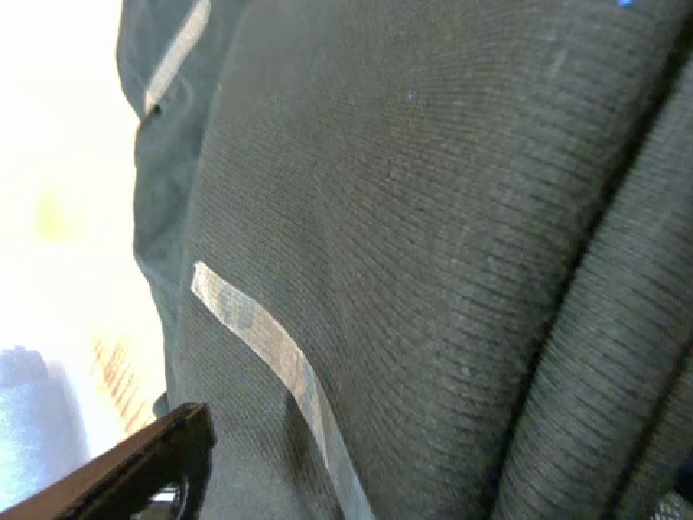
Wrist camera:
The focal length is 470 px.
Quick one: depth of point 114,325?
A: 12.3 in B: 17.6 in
A

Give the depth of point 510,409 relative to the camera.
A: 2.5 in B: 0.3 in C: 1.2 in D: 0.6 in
A

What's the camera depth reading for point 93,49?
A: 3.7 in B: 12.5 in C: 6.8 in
B

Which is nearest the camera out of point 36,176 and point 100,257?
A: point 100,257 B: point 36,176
A

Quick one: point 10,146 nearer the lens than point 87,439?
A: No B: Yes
A

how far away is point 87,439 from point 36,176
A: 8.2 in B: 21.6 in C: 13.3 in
A

